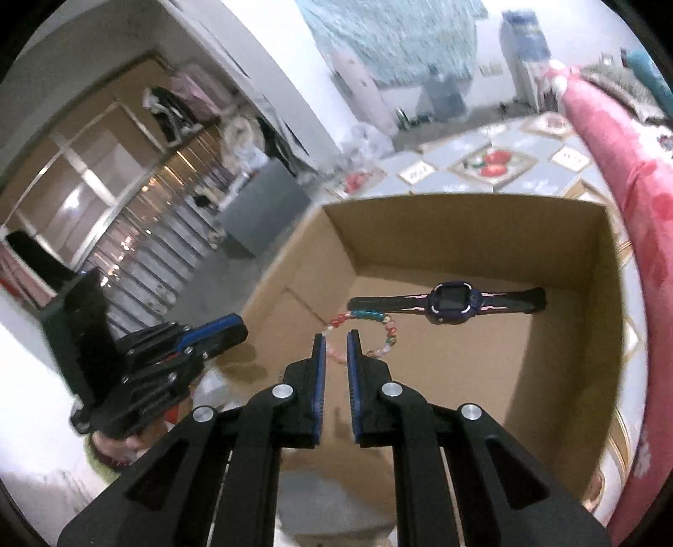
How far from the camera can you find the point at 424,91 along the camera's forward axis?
1.518m

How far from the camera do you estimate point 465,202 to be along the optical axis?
0.611 ft

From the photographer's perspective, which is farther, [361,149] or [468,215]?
[361,149]

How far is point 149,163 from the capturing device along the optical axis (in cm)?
189.1

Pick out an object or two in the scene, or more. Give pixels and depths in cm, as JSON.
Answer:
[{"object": "stair railing", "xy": [126, 236], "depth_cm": 176.6}, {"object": "dark purple watch", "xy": [452, 301], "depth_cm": 24.1}, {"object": "open cardboard box", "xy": [463, 236], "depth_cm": 21.6}]

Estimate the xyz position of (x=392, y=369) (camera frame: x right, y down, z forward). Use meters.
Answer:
(0.059, 0.090, 0.248)

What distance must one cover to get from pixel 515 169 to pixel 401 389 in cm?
40.7

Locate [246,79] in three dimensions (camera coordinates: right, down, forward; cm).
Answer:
(-60.8, -140.0, 133.5)

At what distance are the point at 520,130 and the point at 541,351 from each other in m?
0.445

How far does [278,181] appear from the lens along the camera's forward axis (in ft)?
4.873

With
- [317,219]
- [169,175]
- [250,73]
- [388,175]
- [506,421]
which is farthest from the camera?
[169,175]

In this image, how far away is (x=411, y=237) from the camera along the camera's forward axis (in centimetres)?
25.8

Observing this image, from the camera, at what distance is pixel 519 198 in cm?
15.0

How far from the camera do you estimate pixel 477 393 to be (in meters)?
0.186

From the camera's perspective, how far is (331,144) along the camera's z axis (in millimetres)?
1671

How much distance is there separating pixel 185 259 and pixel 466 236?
8.383ft

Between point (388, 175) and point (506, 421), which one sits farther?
point (388, 175)

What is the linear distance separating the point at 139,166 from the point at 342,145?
79.03 inches
